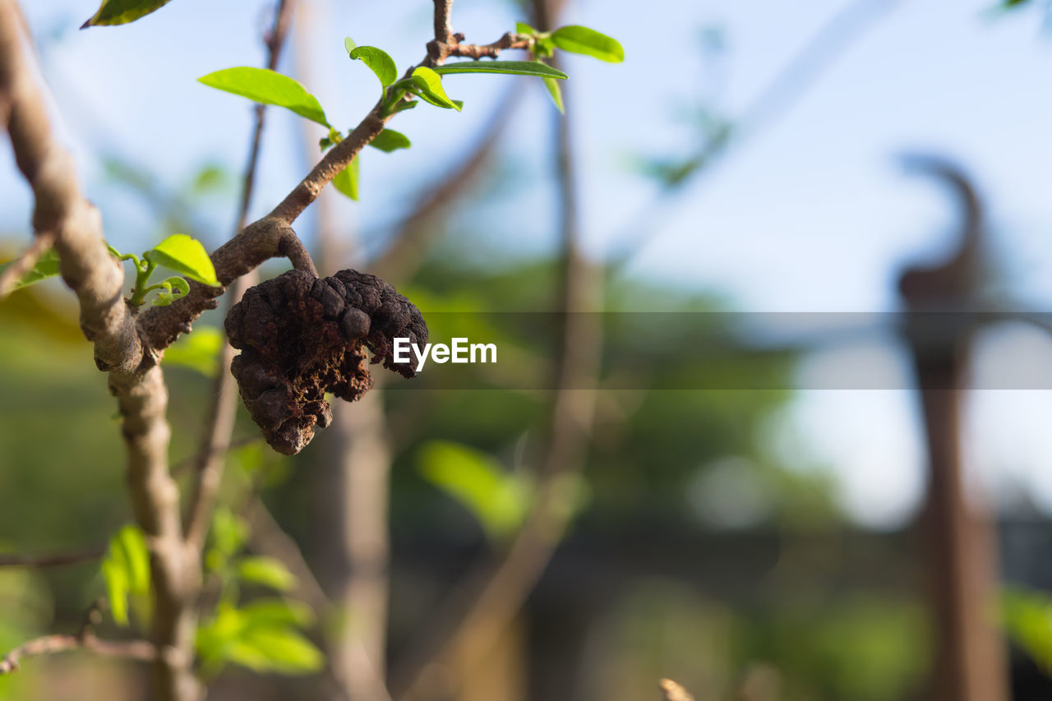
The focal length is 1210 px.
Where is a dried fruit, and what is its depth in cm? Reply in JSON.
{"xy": [315, 347], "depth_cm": 30.1}
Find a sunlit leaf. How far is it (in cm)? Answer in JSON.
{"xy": [502, 68], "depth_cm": 32.2}
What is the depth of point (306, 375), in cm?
30.8
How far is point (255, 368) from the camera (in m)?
0.301
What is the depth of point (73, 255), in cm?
28.3
